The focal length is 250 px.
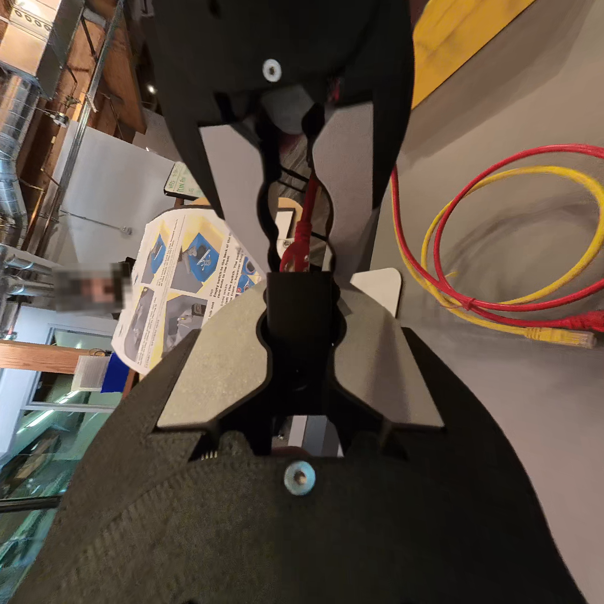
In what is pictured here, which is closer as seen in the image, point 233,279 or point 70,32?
point 233,279

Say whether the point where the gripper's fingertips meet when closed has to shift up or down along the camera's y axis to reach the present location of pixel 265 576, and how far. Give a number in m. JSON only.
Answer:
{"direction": "down", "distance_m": 0.052}

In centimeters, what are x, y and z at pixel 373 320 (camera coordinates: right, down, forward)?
(2.7, 0.7, 9.6)

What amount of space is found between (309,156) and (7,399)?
4.43 metres

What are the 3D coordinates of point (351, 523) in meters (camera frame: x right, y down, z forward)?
(0.008, 0.038, 0.043)

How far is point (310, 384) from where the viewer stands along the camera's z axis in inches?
3.59

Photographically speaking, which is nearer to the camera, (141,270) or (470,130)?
(470,130)

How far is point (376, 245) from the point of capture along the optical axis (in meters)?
0.45

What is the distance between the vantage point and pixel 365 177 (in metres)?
0.11

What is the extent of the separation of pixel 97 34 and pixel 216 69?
6394 millimetres

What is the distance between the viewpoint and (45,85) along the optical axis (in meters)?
2.39

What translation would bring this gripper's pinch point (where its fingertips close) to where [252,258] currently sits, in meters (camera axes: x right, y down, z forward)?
(-0.028, -0.013, -0.002)

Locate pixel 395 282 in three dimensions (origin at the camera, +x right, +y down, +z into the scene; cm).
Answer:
(14.2, -2.9, 38.4)

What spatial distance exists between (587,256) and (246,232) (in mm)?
242

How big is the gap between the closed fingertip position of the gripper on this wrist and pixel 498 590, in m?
0.12

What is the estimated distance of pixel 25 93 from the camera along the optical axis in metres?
2.28

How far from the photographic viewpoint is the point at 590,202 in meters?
0.21

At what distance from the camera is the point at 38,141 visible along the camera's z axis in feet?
9.72

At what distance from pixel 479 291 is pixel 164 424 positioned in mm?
312

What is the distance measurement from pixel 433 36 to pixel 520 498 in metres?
0.49

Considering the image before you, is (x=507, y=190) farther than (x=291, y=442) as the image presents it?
No

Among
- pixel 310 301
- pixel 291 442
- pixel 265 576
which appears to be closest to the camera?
pixel 265 576

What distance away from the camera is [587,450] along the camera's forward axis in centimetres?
18.1

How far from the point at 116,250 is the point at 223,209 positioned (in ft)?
15.41

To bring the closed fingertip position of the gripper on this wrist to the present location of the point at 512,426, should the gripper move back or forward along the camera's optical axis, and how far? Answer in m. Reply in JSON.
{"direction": "forward", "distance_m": 0.079}

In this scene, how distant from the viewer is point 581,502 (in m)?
0.18

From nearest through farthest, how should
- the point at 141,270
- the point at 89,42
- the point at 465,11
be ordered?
1. the point at 465,11
2. the point at 141,270
3. the point at 89,42
